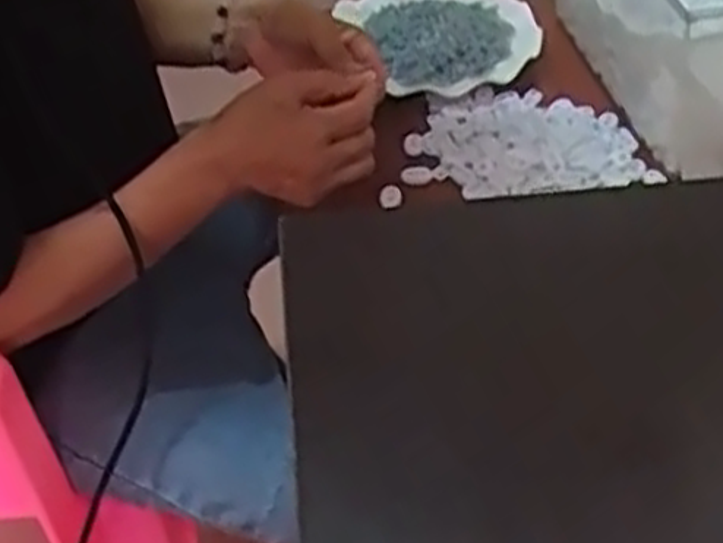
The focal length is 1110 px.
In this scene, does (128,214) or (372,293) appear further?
(128,214)

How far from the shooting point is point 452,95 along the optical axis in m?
0.916

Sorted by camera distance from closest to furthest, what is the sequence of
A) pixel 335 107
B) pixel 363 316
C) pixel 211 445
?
pixel 363 316 → pixel 335 107 → pixel 211 445

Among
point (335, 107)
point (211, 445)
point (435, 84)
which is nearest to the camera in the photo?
point (335, 107)

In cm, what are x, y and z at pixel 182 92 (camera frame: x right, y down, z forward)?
(-16.5, -16.4, 104.2)

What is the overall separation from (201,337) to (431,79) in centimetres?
28.9

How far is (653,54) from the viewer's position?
2.888ft

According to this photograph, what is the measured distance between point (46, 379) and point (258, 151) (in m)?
0.293

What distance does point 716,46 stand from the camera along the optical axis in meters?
0.744

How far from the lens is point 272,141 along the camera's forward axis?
2.449ft

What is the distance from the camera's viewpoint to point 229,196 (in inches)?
30.85

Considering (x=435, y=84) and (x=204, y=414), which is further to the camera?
(x=435, y=84)

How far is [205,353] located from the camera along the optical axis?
93.4 centimetres

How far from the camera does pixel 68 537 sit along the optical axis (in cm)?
91.6

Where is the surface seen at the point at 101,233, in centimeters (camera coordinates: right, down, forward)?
(-18.0, -2.6, 78.0)

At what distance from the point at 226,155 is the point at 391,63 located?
0.227 m

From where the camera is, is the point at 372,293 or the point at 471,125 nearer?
the point at 372,293

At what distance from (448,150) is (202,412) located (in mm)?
277

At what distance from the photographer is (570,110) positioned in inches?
35.52

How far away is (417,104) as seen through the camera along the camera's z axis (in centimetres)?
89.6

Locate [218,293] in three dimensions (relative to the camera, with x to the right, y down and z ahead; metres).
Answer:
(-0.113, 0.018, 0.887)

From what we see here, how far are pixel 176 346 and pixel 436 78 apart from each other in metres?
0.312

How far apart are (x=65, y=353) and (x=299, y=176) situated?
10.22 inches
